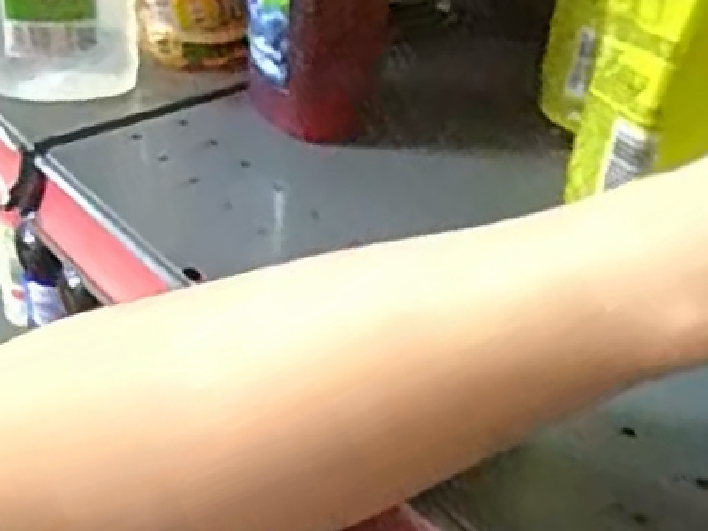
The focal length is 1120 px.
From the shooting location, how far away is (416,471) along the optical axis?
29.2 cm

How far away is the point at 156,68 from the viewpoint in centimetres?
54.9

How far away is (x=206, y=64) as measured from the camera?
21.56 inches

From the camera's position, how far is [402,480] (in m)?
0.294

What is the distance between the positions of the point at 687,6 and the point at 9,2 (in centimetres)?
29.7

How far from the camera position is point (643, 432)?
33.9 centimetres

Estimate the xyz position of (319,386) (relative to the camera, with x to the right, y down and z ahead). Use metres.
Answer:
(-0.009, 0.030, 0.284)

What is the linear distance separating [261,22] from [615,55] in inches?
6.05

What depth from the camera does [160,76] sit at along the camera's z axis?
55.1cm

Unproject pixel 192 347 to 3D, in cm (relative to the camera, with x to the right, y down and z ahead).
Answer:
(-4.5, 2.2, 30.6)

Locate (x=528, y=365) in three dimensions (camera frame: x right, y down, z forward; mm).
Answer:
(39, 22, 262)

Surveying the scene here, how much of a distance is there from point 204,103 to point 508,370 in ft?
0.953

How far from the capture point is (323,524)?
11.97 inches

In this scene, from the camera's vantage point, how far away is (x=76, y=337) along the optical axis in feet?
1.070

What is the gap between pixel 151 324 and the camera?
0.316 meters

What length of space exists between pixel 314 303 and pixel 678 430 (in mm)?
118

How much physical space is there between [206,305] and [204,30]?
25.6cm
